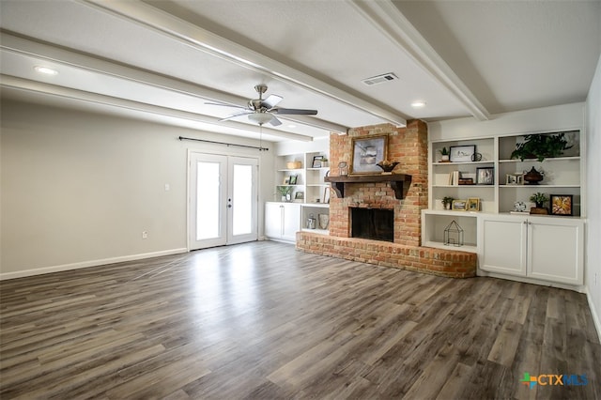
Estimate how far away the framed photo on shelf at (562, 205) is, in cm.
428.9
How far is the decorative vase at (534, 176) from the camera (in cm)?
447.5
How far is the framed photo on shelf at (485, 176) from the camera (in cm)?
499.6
